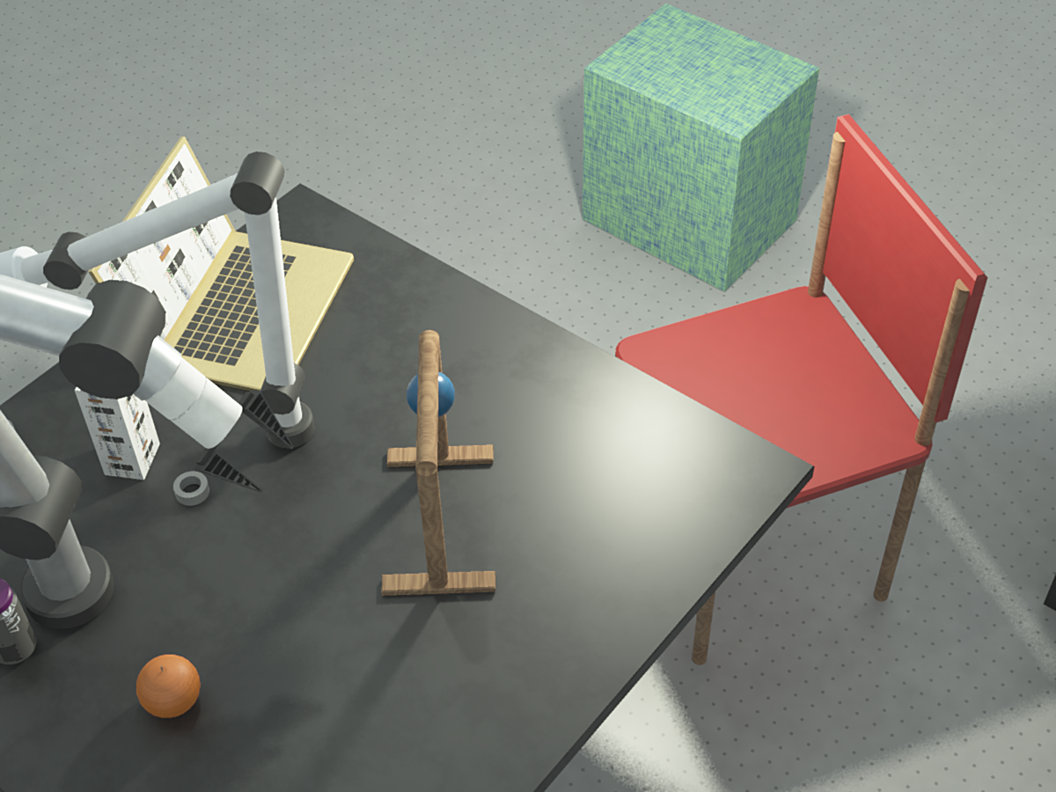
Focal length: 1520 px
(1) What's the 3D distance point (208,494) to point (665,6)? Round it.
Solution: 6 ft
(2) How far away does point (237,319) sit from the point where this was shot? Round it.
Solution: 8 ft
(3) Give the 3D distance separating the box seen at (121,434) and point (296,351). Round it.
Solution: 1 ft
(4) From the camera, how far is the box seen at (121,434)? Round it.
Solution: 7 ft
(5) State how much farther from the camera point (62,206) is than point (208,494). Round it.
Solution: 5 ft
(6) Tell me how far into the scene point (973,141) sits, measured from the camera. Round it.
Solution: 12 ft
